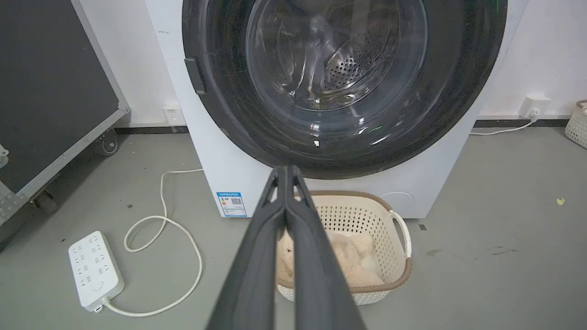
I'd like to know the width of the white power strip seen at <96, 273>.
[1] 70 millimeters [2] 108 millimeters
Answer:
2
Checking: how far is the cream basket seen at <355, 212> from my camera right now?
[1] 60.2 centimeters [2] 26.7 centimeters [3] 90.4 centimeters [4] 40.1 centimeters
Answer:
1
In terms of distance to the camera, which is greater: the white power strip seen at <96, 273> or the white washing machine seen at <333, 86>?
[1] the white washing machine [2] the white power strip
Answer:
2
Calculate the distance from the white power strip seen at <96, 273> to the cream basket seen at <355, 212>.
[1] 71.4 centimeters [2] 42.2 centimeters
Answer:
1
